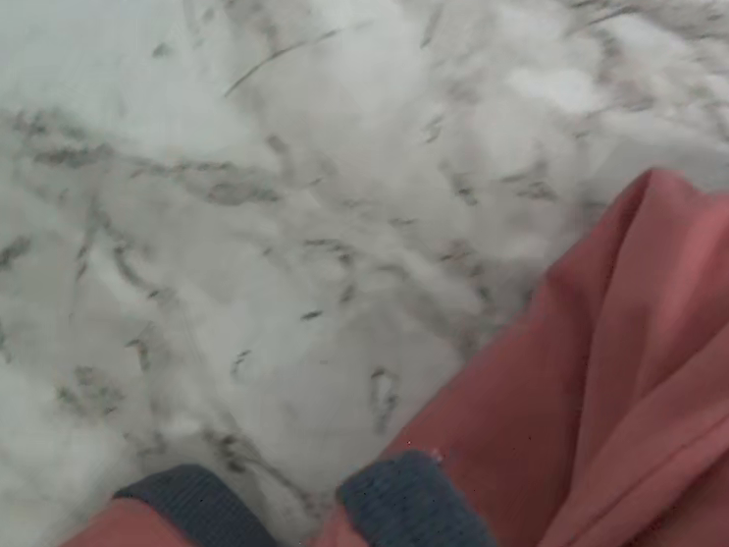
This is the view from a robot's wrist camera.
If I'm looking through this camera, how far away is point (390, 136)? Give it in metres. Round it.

about 0.20 metres

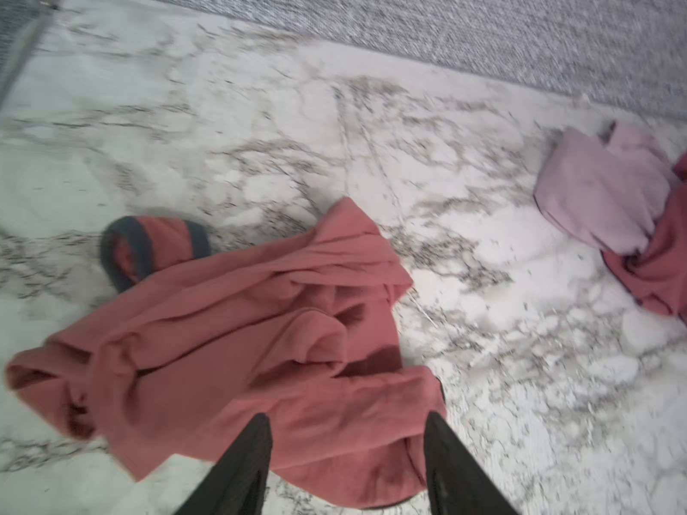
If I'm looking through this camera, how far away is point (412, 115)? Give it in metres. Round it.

about 0.40 metres

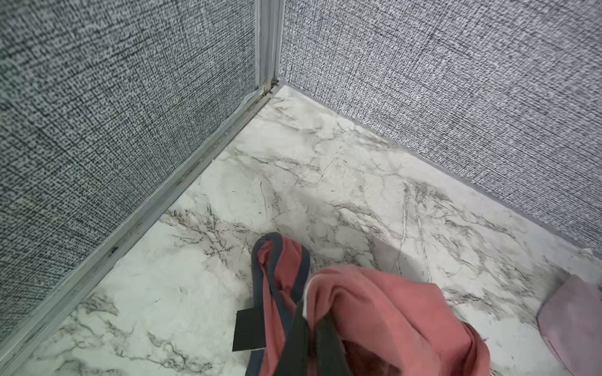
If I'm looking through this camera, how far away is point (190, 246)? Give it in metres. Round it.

about 0.29 metres

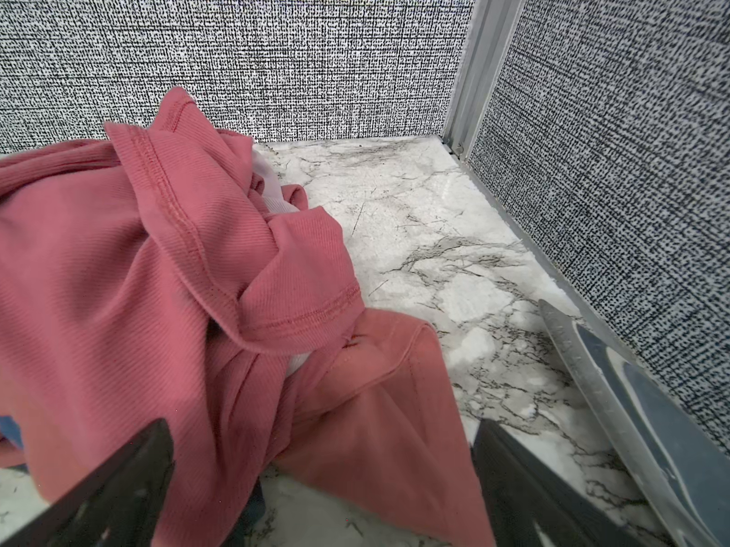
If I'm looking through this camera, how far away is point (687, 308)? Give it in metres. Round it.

about 0.25 metres

